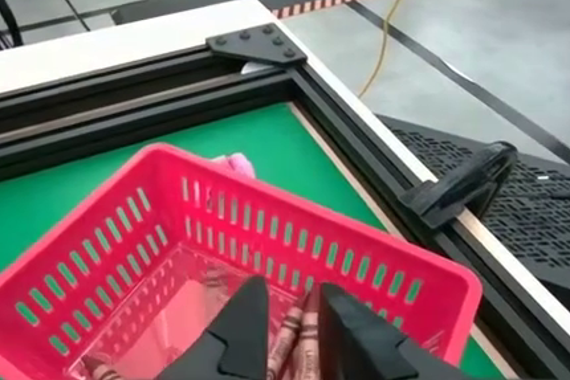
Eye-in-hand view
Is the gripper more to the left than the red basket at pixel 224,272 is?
No.
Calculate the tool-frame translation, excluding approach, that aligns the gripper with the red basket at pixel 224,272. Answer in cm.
2.6 centimeters to the left, 4.2 centimeters down.
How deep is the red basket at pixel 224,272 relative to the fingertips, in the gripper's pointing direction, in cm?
10.2 centimeters.
